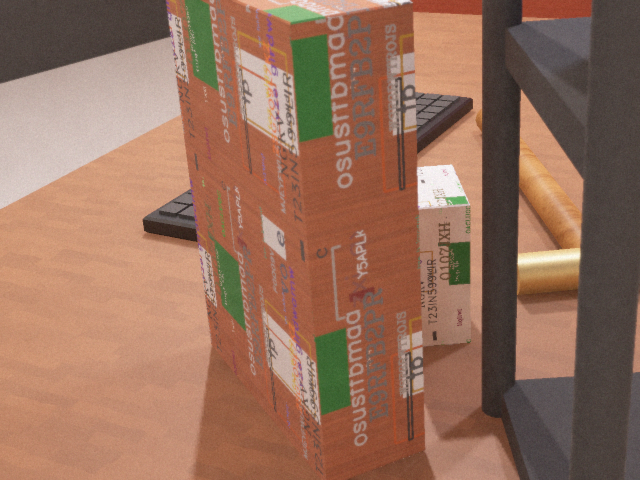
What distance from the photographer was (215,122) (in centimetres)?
50.0

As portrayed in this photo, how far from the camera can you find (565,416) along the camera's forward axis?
0.495 metres

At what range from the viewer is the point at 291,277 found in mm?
456

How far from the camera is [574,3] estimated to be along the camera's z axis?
1.296 metres

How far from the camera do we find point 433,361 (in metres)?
0.580

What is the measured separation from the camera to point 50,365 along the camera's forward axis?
1.985 ft

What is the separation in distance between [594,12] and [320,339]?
226mm

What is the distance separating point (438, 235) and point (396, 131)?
14.7cm

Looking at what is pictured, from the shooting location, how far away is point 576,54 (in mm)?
392

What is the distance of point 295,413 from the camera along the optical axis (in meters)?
0.499

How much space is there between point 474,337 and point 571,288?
82 millimetres

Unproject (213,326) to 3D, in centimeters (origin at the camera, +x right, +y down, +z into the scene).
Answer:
(-6.4, 5.2, 59.8)

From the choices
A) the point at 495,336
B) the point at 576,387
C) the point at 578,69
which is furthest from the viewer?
the point at 495,336

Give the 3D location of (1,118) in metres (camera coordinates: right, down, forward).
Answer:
(-1.021, -0.389, 3.206)

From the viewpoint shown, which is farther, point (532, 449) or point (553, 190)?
point (553, 190)

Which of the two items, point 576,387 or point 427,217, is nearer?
point 576,387

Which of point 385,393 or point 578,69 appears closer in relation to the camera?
point 578,69

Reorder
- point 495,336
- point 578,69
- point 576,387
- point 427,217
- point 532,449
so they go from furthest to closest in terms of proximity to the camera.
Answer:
point 427,217 → point 495,336 → point 532,449 → point 578,69 → point 576,387

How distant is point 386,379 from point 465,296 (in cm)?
12.3

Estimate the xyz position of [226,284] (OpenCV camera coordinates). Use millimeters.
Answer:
(-52, 25, 552)

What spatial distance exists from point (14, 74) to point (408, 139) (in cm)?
343.5

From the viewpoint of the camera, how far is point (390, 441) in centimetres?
49.2
